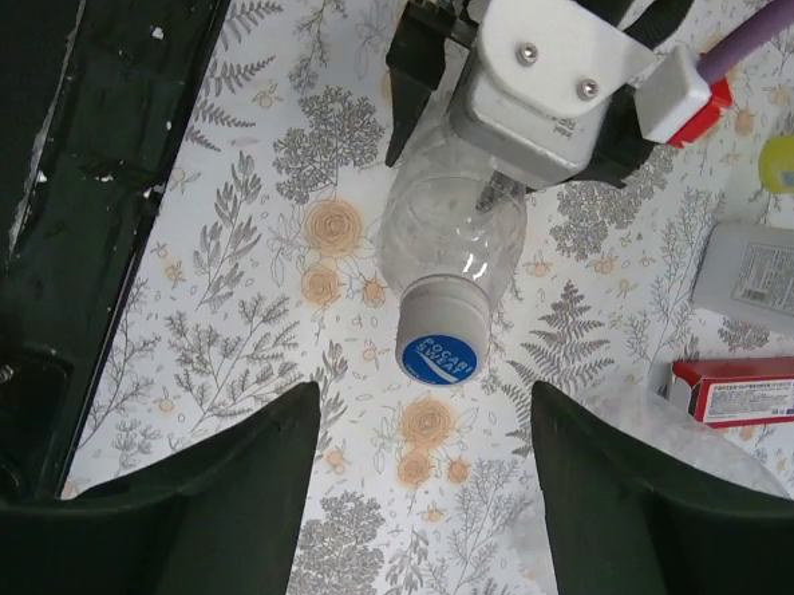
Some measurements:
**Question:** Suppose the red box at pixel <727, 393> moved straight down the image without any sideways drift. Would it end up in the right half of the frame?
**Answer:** yes

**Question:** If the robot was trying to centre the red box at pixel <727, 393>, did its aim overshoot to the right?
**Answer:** no

